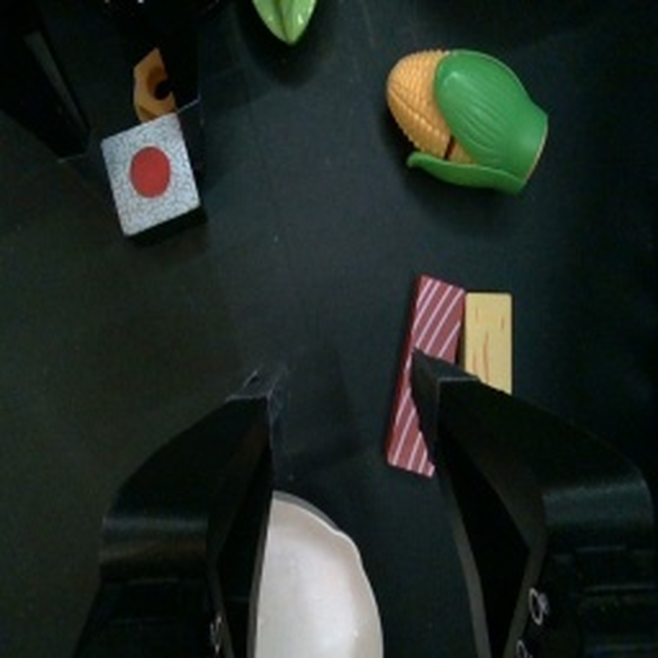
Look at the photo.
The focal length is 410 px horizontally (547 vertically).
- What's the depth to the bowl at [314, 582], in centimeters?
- 20 centimeters, roughly.
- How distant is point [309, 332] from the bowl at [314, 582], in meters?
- Straight line: 0.09 meters.
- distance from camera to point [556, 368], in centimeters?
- 22 centimeters from the camera.
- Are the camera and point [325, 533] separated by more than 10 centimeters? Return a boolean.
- true
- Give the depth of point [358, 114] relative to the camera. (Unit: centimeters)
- I'd say 22 centimeters.
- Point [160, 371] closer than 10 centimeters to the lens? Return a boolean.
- false
